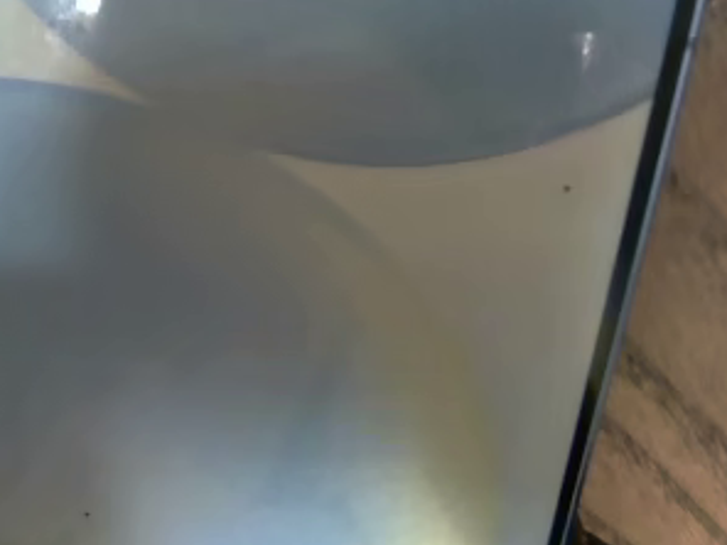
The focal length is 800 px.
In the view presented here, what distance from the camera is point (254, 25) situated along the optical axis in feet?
0.194

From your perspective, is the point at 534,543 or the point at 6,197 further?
the point at 534,543

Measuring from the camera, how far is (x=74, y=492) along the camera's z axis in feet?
0.245

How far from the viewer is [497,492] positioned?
0.267ft

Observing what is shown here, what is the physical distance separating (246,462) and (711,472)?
0.057m

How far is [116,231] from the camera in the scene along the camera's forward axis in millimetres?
64

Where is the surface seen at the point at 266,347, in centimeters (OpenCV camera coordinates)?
(-0.9, 0.7, 7.1)

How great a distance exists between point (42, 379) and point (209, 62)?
1.27 inches

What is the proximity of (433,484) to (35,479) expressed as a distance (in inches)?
1.53

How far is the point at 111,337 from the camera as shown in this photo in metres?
0.068

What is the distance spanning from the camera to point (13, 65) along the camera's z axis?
57 mm

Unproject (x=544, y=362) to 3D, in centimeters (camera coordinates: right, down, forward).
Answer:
(1.6, 0.8, 7.6)

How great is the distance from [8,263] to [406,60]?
36mm

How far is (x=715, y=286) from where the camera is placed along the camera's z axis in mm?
89

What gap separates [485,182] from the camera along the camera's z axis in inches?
2.64

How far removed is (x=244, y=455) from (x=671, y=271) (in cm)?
4.8

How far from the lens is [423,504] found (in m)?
0.081

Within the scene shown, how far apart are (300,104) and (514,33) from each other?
0.66 inches

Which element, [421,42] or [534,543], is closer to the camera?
[421,42]

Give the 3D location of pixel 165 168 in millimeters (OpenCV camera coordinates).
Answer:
(-16, -8, 62)
